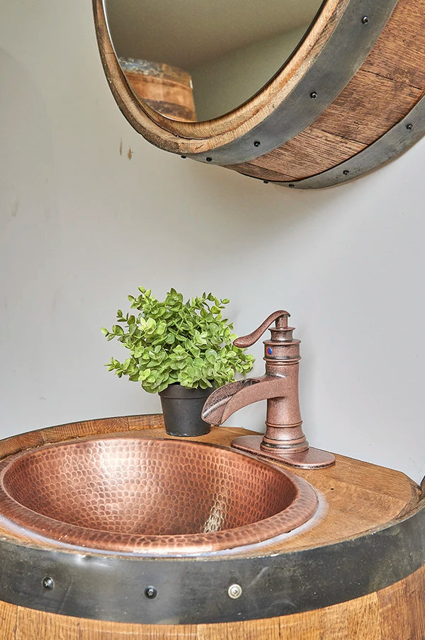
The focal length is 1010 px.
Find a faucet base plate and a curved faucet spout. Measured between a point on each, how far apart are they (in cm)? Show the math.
Faucet base plate: pixel (285, 458), depth ≈ 121.5 cm
Curved faucet spout: pixel (241, 396), depth ≈ 119.0 cm
Offset across the image ≈ 9.3 cm
Depth offset = 121.5 − 119.0 = 2.5 cm
Total distance = √(offset across the image² + depth offset²) = √(9.3² + 2.5²) = 9.6 cm
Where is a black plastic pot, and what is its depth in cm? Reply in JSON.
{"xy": [184, 410], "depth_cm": 131.9}
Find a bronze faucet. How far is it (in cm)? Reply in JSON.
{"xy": [277, 398], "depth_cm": 124.7}
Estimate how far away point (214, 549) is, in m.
0.964
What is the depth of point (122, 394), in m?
1.695
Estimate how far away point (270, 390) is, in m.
1.226
